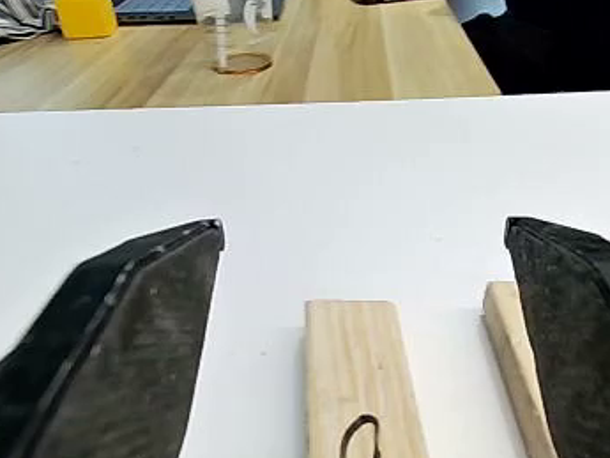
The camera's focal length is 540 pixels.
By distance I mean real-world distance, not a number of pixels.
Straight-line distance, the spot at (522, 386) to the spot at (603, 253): 0.13 m.
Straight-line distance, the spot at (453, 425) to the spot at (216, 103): 0.39 m.
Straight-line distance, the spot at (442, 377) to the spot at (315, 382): 0.06 m.
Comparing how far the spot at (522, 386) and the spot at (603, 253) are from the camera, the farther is the spot at (522, 386).
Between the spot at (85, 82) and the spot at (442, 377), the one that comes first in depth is the spot at (442, 377).
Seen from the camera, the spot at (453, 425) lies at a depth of 0.19 m.
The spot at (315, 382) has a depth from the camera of 0.18 m.
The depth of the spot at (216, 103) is 0.50 m.
